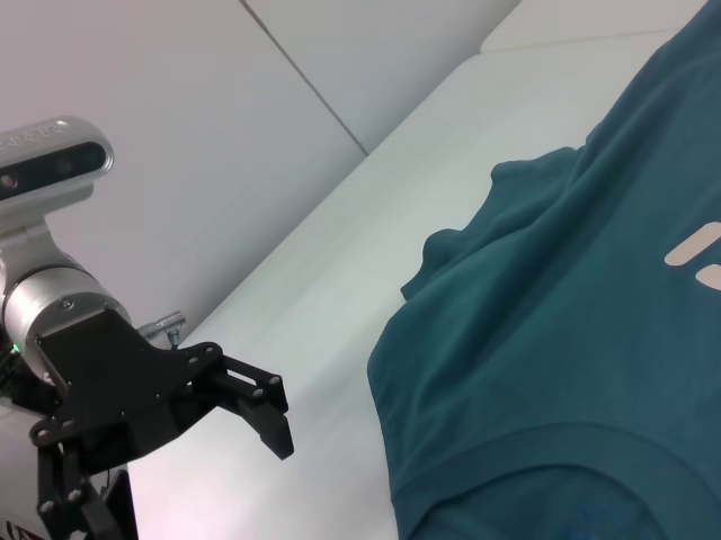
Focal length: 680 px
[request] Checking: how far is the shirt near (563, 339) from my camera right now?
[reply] Somewhere near 385 mm.
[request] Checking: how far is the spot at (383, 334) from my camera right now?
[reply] Somewhere near 495 mm.
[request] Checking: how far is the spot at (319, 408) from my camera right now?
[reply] Somewhere near 508 mm.
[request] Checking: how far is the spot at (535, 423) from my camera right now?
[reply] Somewhere near 357 mm.
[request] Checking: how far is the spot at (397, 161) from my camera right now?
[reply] Somewhere near 759 mm.
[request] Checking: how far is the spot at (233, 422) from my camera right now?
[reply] Somewhere near 582 mm.
